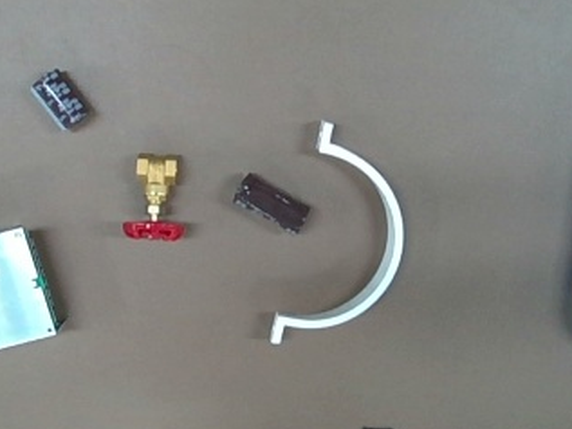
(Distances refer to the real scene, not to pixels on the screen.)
- Please estimate how far the spot at pixel (542, 395) lies from the spot at pixel (387, 276).
- 19.4 cm.
- Work out how far the spot at pixel (544, 51) is from the spot at pixel (428, 217).
- 17.1 cm.
- I want to know how far the spot at pixel (387, 276) is from the camera.
- 61.9 cm.
- How far into the scene is the spot at pixel (542, 395), counting from the camera?
- 67.6 cm.
- So how far away from us is the spot at pixel (544, 51) in this picture?
- 62.3 cm.
- Estimate, in the real 3D scene, the distance from the spot at pixel (313, 316) to the spot at pixel (251, 123).
- 17.9 cm.
- Find the distance between the spot at pixel (313, 316) and the camera.
- 63.1 cm.
